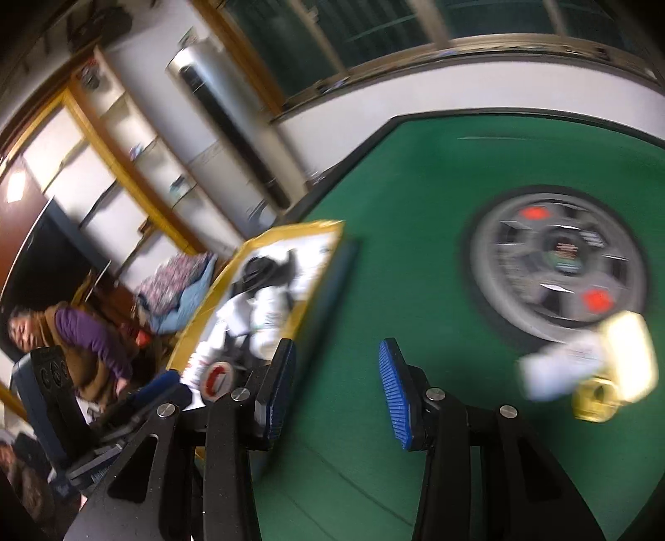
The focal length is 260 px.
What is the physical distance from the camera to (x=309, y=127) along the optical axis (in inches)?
64.29

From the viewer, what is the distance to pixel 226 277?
366mm

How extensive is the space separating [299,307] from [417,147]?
398 mm

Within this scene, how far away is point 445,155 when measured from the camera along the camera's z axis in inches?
14.46

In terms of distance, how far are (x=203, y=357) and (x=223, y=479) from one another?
0.893 feet

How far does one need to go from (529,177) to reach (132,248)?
2.169 metres

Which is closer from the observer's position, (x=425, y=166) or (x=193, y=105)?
(x=425, y=166)

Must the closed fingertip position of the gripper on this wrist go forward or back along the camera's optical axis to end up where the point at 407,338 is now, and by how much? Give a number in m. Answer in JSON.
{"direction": "forward", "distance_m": 0.079}

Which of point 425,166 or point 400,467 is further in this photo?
point 425,166

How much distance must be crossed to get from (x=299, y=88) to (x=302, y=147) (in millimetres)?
516

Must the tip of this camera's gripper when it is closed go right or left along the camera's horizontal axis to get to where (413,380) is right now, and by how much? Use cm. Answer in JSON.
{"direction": "right", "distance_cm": 2.8}

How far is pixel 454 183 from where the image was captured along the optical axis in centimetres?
30.9

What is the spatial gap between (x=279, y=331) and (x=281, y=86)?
2132 millimetres

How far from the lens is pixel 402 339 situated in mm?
209

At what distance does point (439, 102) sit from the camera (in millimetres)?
978

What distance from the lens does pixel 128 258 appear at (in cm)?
145.4

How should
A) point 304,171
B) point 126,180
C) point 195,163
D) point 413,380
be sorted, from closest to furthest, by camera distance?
point 413,380, point 126,180, point 195,163, point 304,171

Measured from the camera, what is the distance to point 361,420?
0.179 metres

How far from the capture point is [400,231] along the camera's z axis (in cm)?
29.9

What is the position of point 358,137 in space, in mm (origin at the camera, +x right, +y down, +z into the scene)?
(164, -954, 1487)

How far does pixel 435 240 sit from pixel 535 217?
0.406 feet

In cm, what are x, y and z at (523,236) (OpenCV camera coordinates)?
(19.2, -4.6, 20.3)

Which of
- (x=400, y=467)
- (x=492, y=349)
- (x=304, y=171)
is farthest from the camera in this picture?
(x=304, y=171)

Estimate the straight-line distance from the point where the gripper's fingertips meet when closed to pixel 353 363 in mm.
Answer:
96

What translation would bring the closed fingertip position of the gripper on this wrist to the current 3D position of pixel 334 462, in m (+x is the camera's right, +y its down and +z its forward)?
(0.000, 0.104, 0.034)

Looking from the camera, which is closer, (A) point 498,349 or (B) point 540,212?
(A) point 498,349

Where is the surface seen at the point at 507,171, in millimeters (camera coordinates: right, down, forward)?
(243, -154, 271)
